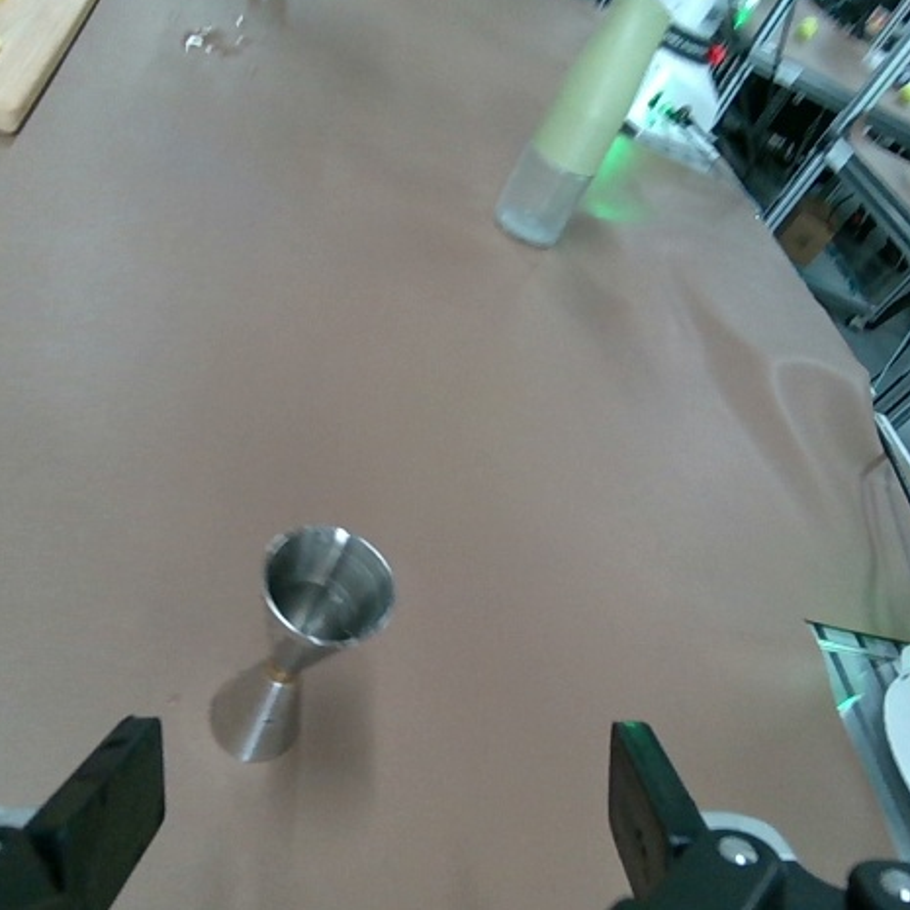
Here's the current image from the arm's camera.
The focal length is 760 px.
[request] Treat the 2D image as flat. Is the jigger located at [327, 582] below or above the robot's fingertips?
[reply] Above
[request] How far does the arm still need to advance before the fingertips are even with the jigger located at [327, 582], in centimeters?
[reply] 13.0 centimeters
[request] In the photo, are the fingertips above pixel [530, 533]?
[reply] No
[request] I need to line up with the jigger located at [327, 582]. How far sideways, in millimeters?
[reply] Left: 32 millimeters
